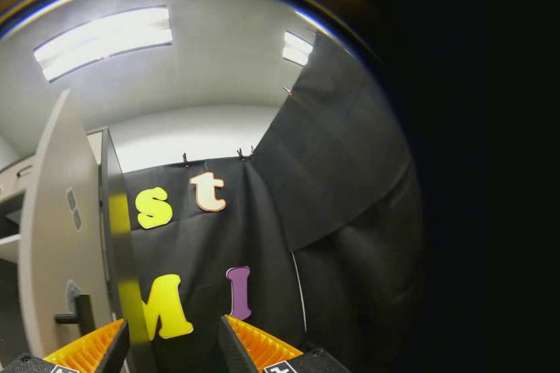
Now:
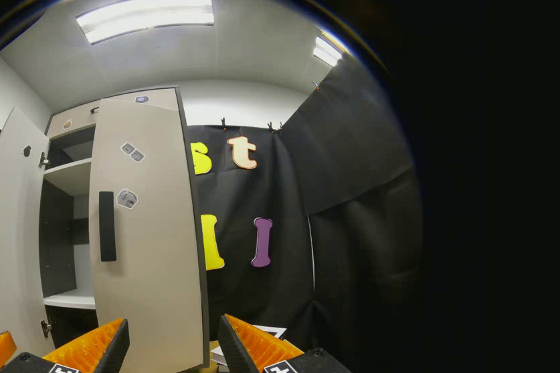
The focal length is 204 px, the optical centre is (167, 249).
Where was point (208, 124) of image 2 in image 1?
[167, 163]
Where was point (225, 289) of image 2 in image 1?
[198, 353]
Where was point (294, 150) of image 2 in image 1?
[270, 177]
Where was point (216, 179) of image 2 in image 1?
[178, 229]
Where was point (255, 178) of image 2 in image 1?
[225, 220]
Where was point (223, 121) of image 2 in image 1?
[184, 157]
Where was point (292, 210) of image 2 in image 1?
[273, 251]
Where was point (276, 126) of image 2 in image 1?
[247, 151]
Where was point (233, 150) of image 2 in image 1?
[197, 190]
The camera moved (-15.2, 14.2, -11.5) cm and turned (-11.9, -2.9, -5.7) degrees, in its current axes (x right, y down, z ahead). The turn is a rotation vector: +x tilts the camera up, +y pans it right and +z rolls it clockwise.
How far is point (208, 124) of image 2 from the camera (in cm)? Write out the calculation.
In image 1: (167, 163)
Lens distortion: too large to triangulate
Depth ≈ 107.3 cm
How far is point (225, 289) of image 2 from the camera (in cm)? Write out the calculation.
In image 1: (198, 353)
Lens distortion: too large to triangulate
Depth ≈ 102.5 cm
